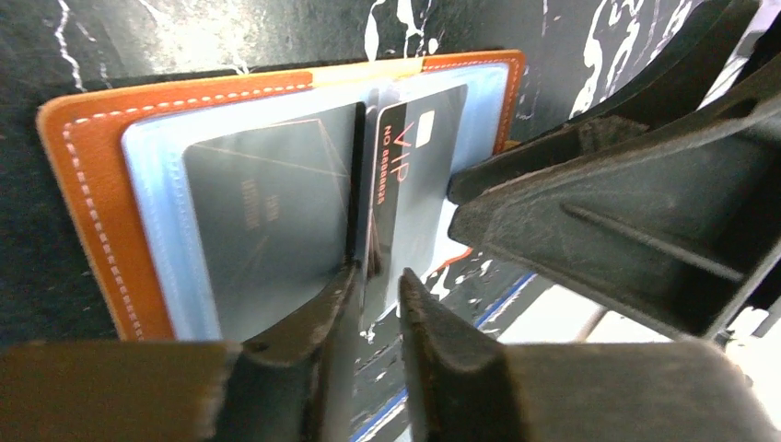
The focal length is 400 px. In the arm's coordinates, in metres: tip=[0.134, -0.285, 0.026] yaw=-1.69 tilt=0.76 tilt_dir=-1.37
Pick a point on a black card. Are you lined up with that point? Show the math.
Black card: pixel (267, 172)
Spot straight below the gripper: (373, 269)
Gap right in the image: about -0.032 m
Gap up in the image: about 0.053 m
Image right, in the arm's axes = (cos(yaw), sin(yaw)) = (cos(-1.69), sin(-1.69)) = (-0.119, -0.993)
Image up, in the arm's axes = (-sin(yaw), cos(yaw)) = (0.993, -0.119)
Move = gap right * image right + gap up * image up = -0.032 * (-0.119, -0.993) + 0.053 * (0.993, -0.119) = (0.056, 0.025) m
Target = tip + move = (0.134, -0.285) + (0.056, 0.025) = (0.190, -0.260) m
Distance to move = sqrt(0.056^2 + 0.025^2) = 0.061 m
Lined up (within 0.02 m)? 0.061 >= 0.02, so no
